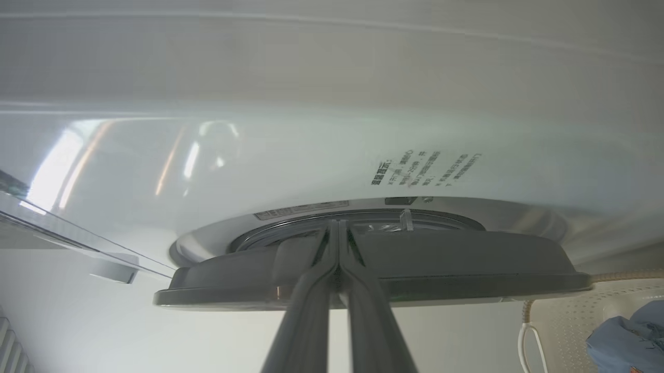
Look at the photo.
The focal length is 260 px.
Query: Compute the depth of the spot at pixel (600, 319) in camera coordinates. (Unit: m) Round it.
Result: 0.37m
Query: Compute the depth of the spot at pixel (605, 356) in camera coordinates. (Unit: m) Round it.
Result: 0.35m
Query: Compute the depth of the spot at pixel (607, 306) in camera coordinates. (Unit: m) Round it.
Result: 0.36m
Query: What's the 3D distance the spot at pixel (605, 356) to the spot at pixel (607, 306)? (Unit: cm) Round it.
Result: 7cm
